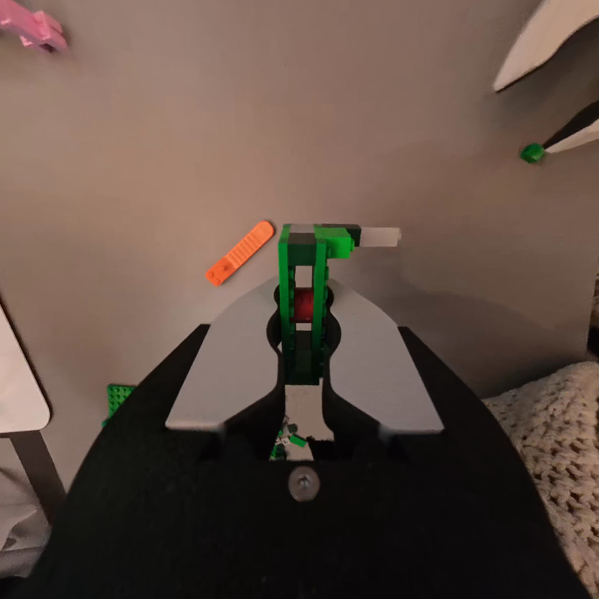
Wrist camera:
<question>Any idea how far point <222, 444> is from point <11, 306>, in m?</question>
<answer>around 0.354 metres</answer>
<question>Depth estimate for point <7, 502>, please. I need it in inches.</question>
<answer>around 13.4 inches</answer>
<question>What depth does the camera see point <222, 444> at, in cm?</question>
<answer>around 6.3 centimetres</answer>
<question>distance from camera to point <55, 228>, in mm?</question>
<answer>around 248 millimetres</answer>
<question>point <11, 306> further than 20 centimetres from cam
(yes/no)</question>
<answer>yes</answer>
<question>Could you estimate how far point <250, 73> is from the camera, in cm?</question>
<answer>around 19.6 centimetres</answer>
